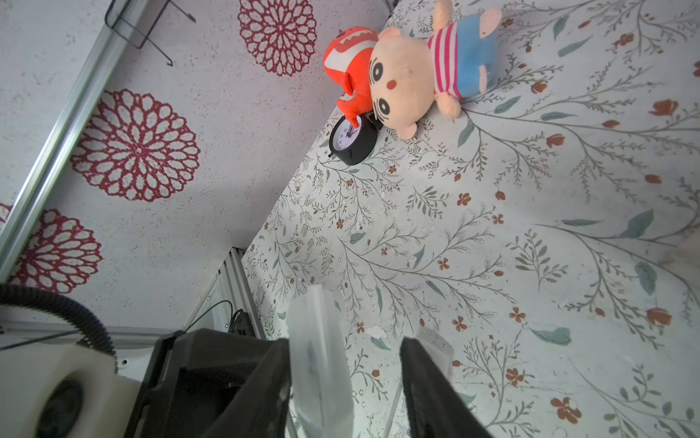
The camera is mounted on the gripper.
For the TCP to aim directly at the alarm clock, the required in-plane correction is 0.3 cm to the right and 0.1 cm up.
Ignoring sideways offset, the alarm clock is ahead of the fingertips along the gripper's pointing direction by 37.8 cm.
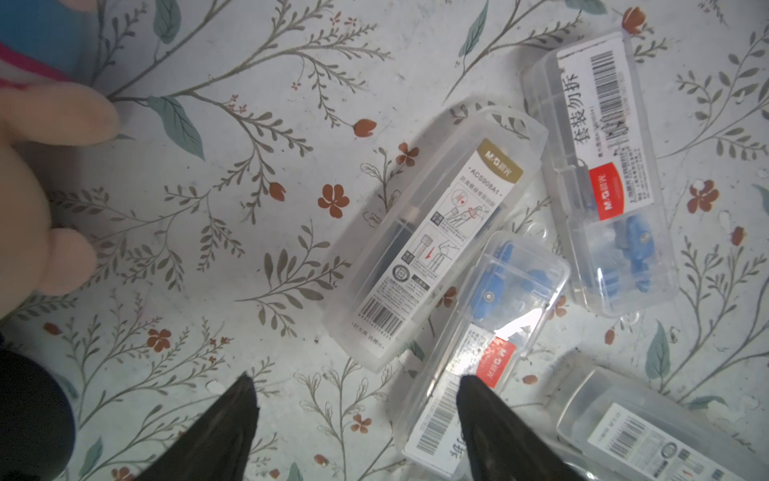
For the TCP to aim directly at the paper barcode label at (626, 436), the required in-plane correction is 13.4 cm to the right and 6.0 cm down.
Ignoring sideways offset, the paper barcode label at (626, 436) is ahead of the fingertips along the gripper's pointing direction by 1.8 cm.
